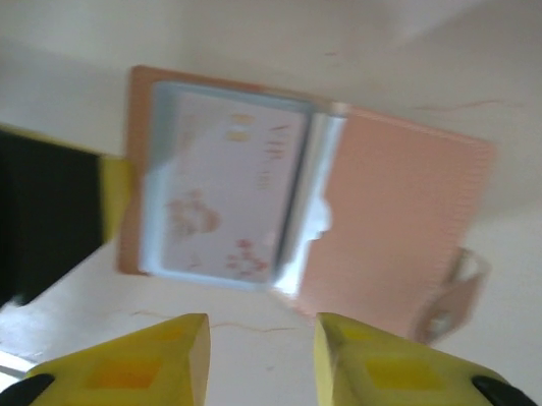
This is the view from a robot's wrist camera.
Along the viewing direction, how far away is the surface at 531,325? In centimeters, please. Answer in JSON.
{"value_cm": 20.6}
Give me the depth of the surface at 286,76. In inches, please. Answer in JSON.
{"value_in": 7.1}
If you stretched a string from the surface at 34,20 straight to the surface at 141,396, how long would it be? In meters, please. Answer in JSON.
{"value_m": 0.196}
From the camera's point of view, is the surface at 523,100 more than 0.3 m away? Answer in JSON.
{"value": false}
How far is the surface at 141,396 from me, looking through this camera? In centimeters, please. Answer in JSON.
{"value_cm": 5.9}
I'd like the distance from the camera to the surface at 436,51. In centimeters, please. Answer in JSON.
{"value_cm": 16.8}
